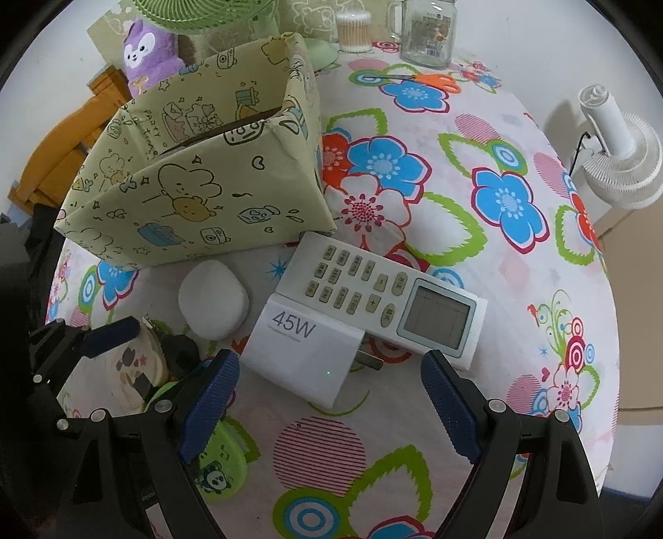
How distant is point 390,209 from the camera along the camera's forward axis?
0.584ft

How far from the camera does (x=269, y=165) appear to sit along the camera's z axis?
10.0 cm

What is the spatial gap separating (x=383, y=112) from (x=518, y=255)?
189mm

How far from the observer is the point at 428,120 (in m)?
0.208

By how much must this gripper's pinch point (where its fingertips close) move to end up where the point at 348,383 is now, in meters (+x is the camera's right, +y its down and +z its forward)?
(0.010, 0.023, 0.015)

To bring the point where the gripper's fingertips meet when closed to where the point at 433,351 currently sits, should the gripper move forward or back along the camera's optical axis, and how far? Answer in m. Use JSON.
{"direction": "back", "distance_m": 0.025}

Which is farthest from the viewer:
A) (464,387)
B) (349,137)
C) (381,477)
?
(349,137)

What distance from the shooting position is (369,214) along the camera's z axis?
0.178 meters

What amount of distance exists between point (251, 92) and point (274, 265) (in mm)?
167

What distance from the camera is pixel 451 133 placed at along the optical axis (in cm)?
20.0

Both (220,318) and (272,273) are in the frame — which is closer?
(220,318)

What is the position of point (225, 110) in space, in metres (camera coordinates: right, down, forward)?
(-0.101, -0.168, 0.191)

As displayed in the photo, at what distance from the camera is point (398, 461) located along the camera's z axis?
0.124 metres

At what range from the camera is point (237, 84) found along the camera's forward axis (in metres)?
0.167

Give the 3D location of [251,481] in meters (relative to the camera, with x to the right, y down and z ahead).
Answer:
(-0.053, 0.133, 0.128)

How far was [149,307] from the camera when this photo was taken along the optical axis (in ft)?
0.579

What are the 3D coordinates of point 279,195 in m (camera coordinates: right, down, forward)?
(-0.025, -0.044, 0.121)

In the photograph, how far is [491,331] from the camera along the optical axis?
0.142 metres

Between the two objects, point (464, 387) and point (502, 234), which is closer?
point (464, 387)

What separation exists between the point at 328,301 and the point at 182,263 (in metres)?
0.130

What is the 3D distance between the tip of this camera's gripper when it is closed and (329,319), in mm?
18

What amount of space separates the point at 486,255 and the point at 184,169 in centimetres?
19.2

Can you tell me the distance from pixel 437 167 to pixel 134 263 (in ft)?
0.893

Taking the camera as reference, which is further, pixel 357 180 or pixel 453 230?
pixel 357 180

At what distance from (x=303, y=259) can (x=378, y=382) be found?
87 millimetres

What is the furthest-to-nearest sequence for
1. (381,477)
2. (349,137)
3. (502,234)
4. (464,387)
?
1. (349,137)
2. (502,234)
3. (381,477)
4. (464,387)

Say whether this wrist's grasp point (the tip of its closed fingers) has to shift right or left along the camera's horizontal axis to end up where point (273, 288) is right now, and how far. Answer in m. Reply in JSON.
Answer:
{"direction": "left", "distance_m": 0.039}
